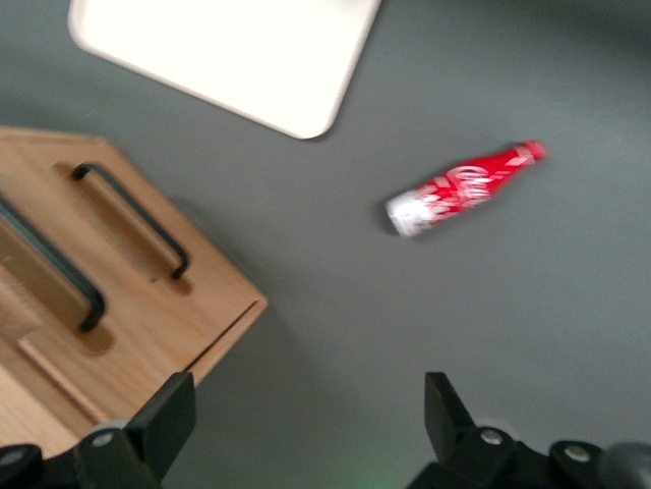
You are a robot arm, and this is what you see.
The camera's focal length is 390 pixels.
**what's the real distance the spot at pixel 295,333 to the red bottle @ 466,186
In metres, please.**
0.322 metres

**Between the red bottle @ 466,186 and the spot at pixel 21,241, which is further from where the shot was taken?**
the red bottle @ 466,186

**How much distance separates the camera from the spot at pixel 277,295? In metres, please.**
0.585 metres

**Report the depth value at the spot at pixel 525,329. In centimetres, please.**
54.2 centimetres

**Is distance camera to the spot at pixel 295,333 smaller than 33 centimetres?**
no

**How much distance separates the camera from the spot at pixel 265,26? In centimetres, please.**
50.3 centimetres

